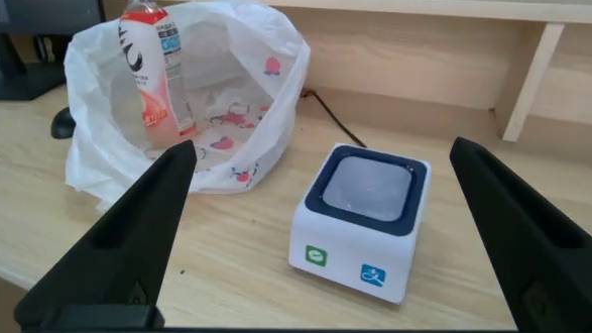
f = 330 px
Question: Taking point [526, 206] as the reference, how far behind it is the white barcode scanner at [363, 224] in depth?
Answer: ~6.5 in

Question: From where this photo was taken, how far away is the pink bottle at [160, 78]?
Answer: ~16.1 in

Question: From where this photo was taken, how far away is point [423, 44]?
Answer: ~21.2 in

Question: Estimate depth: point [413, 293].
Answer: ~10.8 in

